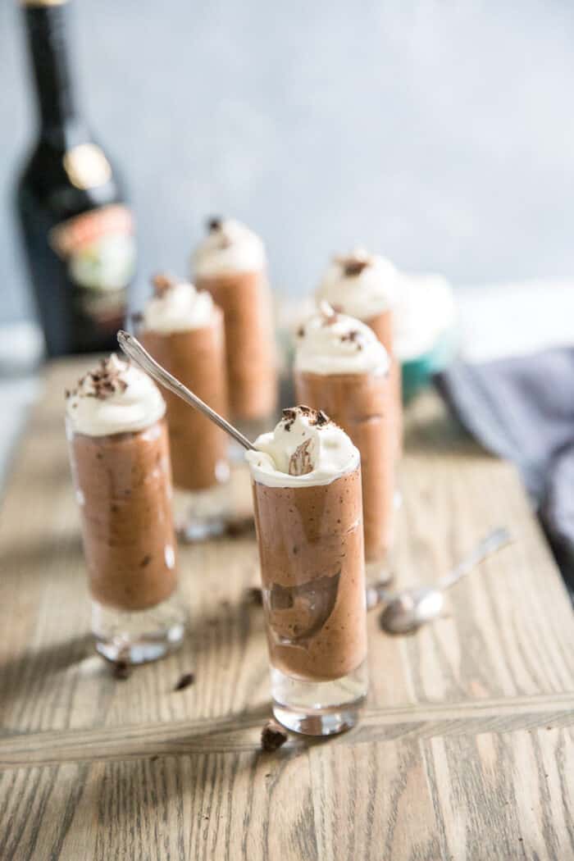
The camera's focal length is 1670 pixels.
Query: I'm curious how long the glass of chocolate pudding at column 312, row 571 is. Round it.
Result: It's about 12 centimeters long.
Query: Would the cream swirl at column 302, row 451 go between two walls 6 centimeters apart? (yes/no)
Result: yes
Query: Tell me the width of the glass of chocolate pudding at column 312, row 571 in the real world. Round it.
Result: 4 centimeters or so.
Query: Estimate, in the real 3D scene, the distance from the glass of chocolate pudding at column 312, row 571 to the teal ceramic object at column 429, row 364. Round it.
Result: It's about 32 centimeters.
